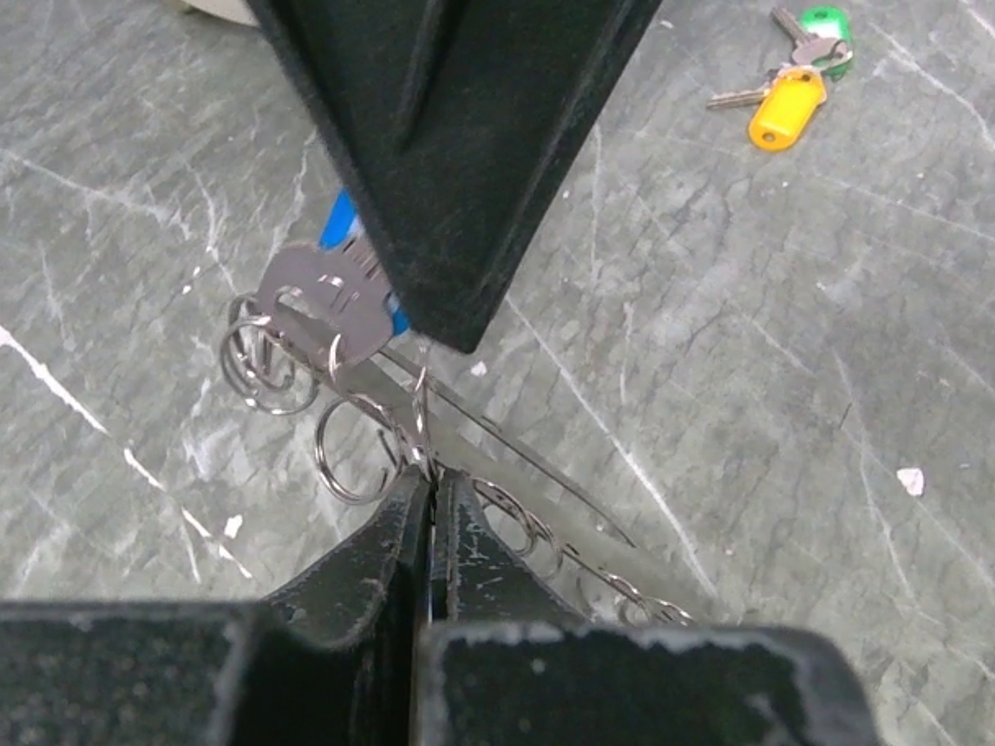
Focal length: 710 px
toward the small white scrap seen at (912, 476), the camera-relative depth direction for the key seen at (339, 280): farther
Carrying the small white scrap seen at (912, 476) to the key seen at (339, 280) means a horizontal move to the left in the frame.
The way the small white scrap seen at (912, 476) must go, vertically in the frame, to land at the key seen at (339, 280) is up.
